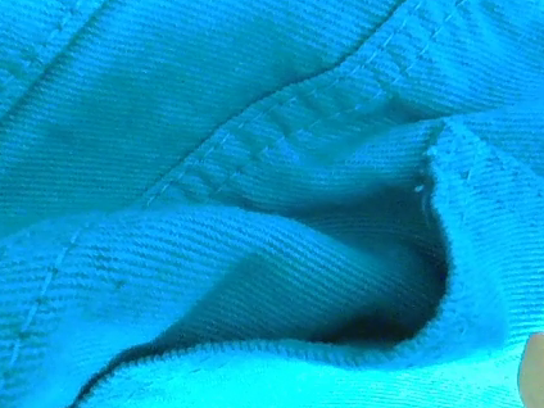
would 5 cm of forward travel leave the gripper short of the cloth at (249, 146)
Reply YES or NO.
NO
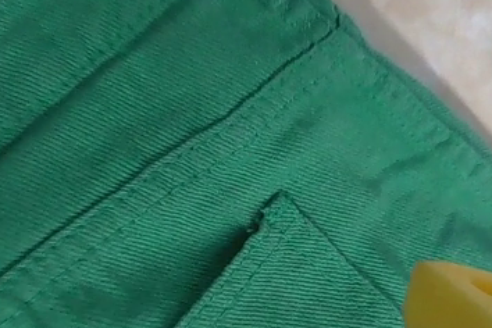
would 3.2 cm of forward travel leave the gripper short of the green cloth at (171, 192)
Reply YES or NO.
YES
